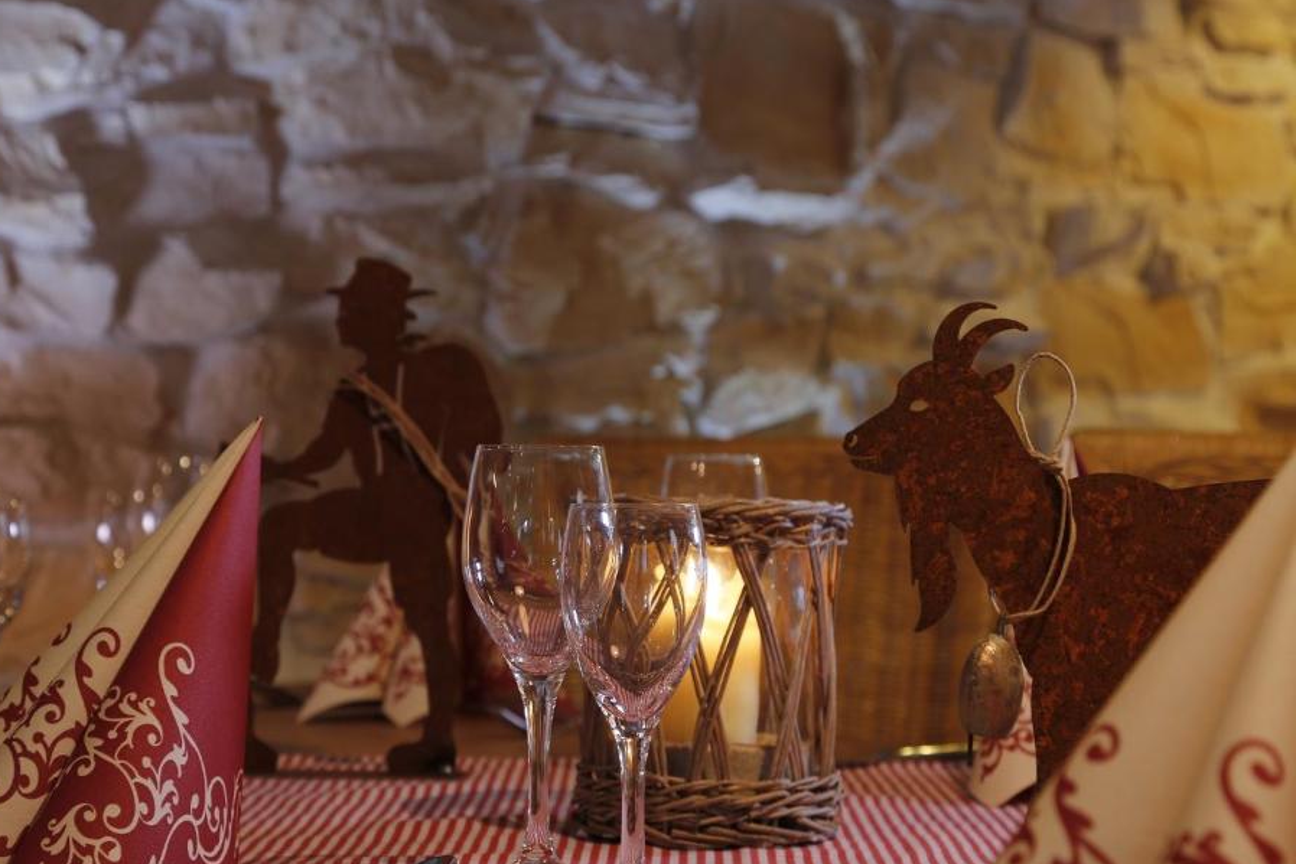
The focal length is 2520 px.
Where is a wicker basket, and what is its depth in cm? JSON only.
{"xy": [788, 698], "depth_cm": 118.6}
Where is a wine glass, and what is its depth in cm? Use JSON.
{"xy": [528, 622], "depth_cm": 110.5}
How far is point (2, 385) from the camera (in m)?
1.791
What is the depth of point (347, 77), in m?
1.878
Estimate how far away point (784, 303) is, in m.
2.073
